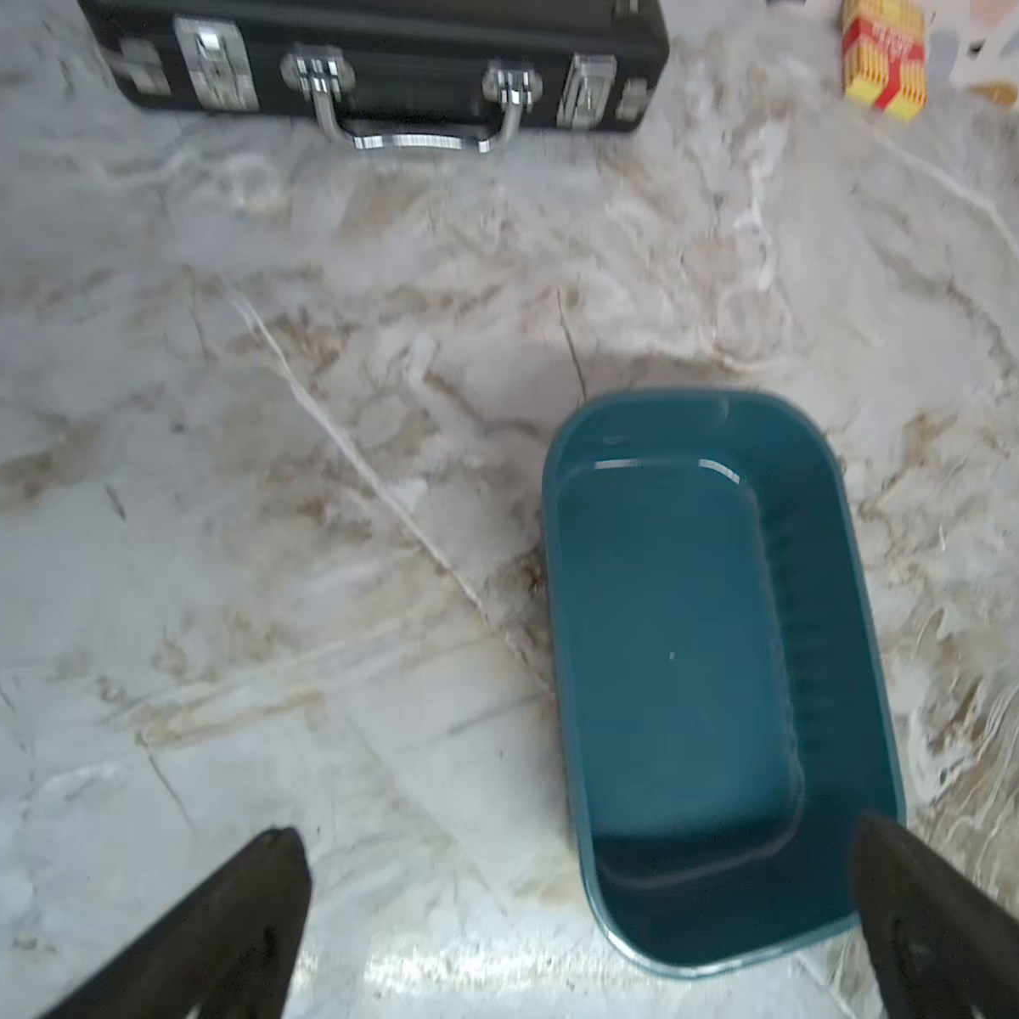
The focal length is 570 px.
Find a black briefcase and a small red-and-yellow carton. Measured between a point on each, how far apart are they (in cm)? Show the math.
Black briefcase: pixel (405, 72), depth ≈ 30.4 cm
Small red-and-yellow carton: pixel (886, 79), depth ≈ 44.9 cm
Offset across the image ≈ 35.0 cm
Depth offset = 44.9 - 30.4 = 14.5 cm
Distance = sqrt(offset across the image^2 + depth offset^2) = sqrt(35.0^2 + 14.5^2) = 37.9 cm
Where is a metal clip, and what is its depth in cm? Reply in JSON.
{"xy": [212, 44], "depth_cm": 27.1}
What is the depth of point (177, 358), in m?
0.28
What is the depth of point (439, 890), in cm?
27.0
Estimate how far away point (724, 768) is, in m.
0.32
